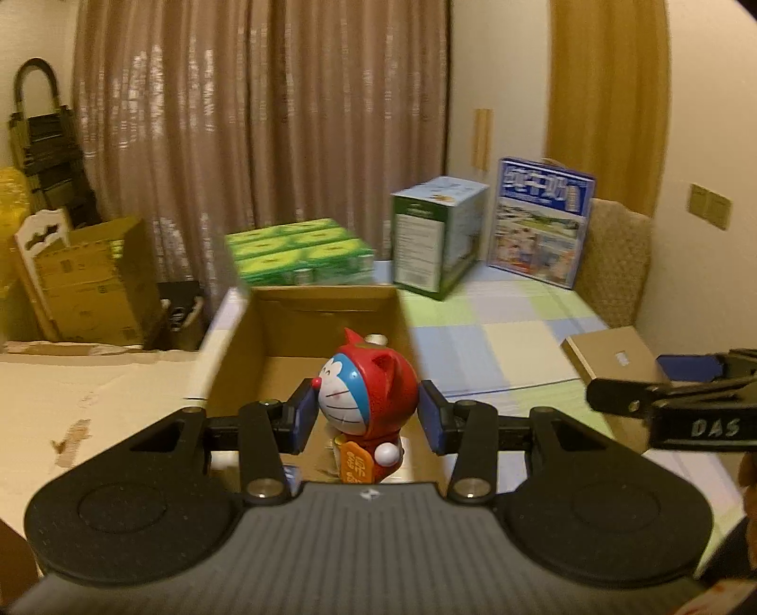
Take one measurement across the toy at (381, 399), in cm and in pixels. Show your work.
True span ≈ 3.9 cm
Opposite edges: (325, 417), (417, 388)
Span in pixels = sqrt((417 - 325)^2 + (417 - 388)^2) = 96 px
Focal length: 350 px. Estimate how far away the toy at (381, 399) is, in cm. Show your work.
Distance = focal length * true span / span in pixels = 350 * 3.9 / 96 = 14.2 cm
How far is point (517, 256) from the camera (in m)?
0.819
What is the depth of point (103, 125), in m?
1.255
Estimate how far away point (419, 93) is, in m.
1.428
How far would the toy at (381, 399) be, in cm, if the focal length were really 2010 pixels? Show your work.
Distance = focal length * true span / span in pixels = 2010 * 3.9 / 96 = 81.7 cm
